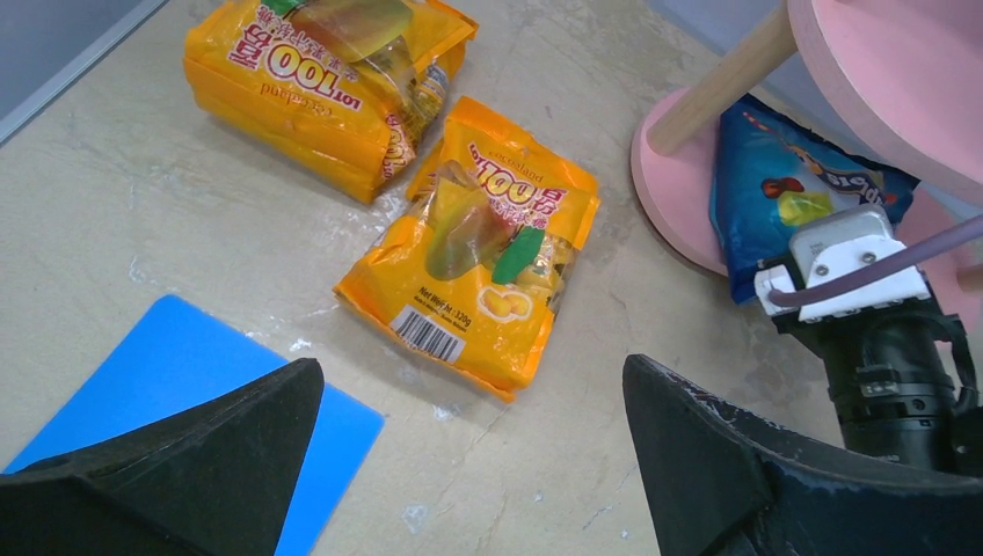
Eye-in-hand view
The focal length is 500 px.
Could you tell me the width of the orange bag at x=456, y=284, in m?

0.111

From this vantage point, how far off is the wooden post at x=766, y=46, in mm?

307

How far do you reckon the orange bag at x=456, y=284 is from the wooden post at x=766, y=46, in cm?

24.3

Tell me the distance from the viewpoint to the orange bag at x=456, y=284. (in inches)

11.8

